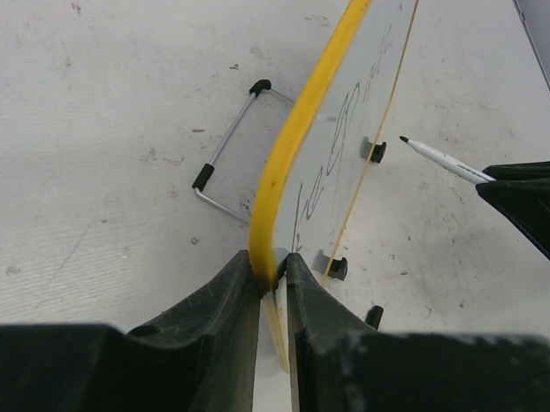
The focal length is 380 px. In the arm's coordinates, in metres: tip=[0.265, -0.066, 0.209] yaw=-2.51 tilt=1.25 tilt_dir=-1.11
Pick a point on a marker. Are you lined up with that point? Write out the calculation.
Marker: at (446, 160)
Where the gripper would land if lowered straight down: (270, 259)
Offset right in the picture ≈ 0.159 m
Offset up in the picture ≈ 0.098 m
Picture right, in the arm's axes = (cos(yaw), sin(yaw)) = (cos(-2.51), sin(-2.51)) = (-0.807, -0.590)
Picture up, in the arm's axes = (-sin(yaw), cos(yaw)) = (0.590, -0.807)
Move = offset right · picture right + offset up · picture up = 0.159 · (-0.807, -0.590) + 0.098 · (0.590, -0.807) = (-0.070, -0.173) m
New position = tip + move = (0.265, -0.066) + (-0.070, -0.173) = (0.195, -0.239) m
Length of the move = √((-0.070)² + (-0.173)²) = 0.187 m
Lined up (within 0.02 m)? 0.187 ≥ 0.02, so no
